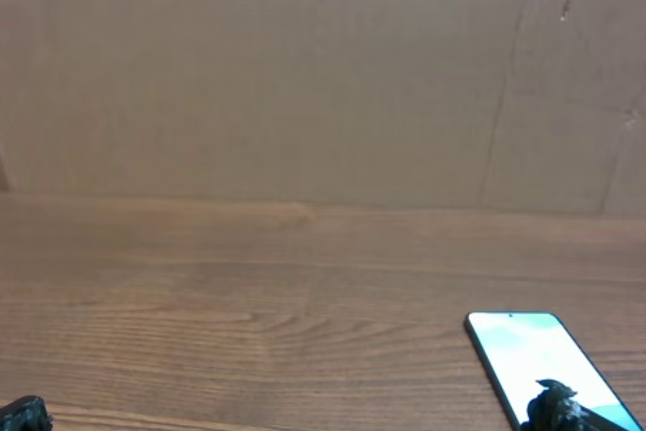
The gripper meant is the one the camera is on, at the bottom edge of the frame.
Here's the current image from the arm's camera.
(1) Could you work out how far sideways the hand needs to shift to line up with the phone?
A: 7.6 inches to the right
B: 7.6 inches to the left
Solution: A
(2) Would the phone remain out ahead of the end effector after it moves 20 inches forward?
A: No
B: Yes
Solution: A
